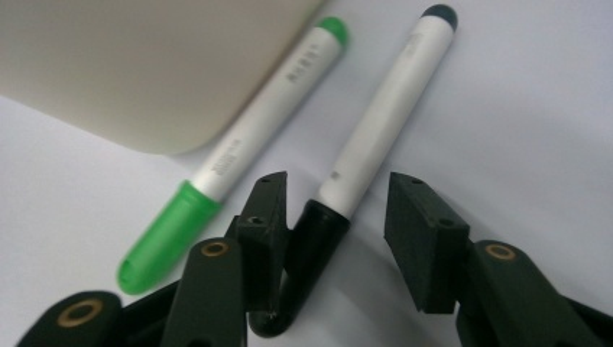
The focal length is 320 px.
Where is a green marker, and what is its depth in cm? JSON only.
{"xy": [165, 242], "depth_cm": 11.9}
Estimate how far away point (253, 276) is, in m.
0.072
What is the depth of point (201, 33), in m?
0.093
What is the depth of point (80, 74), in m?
0.079
